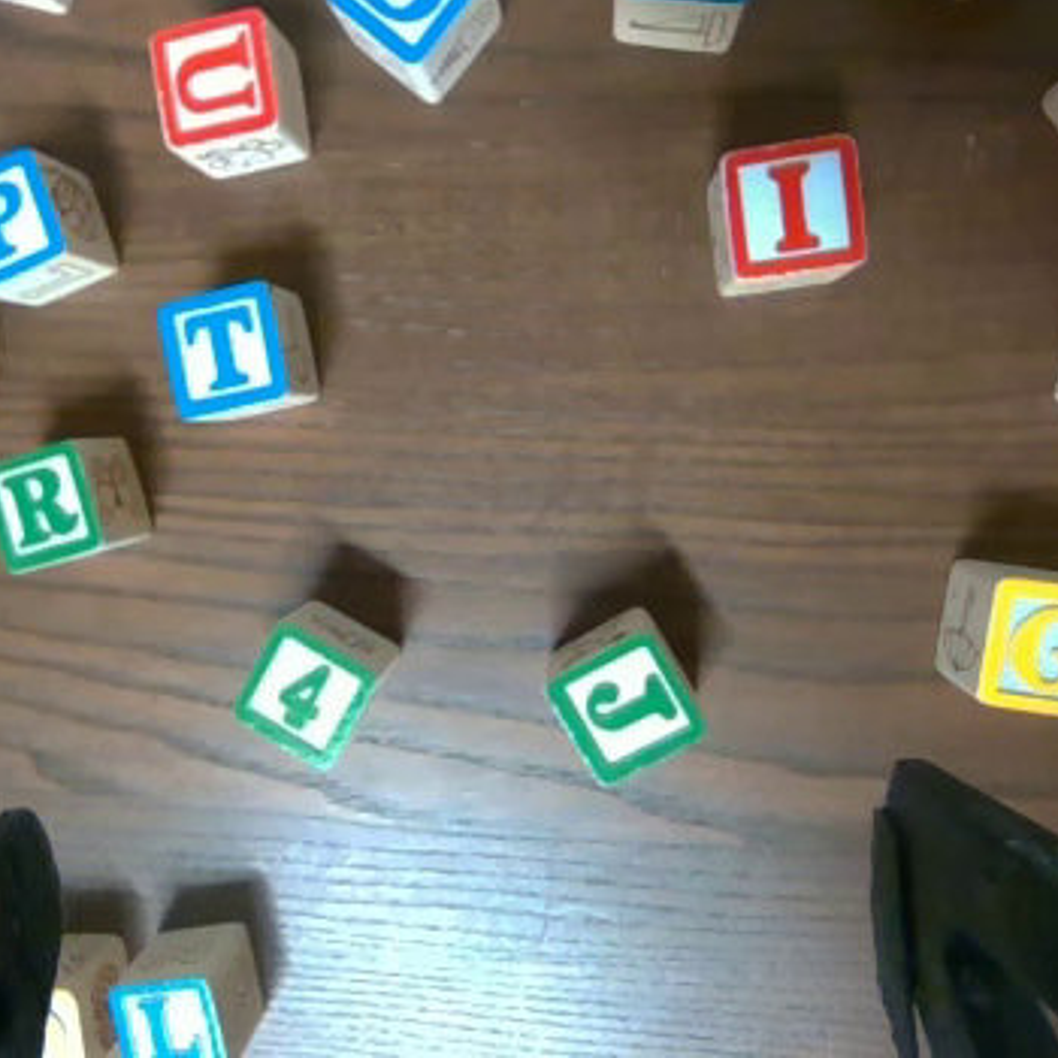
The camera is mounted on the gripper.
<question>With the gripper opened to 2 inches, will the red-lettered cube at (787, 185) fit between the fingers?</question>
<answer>yep</answer>
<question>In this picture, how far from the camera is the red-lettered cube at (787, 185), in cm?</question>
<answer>roughly 22.3 centimeters</answer>
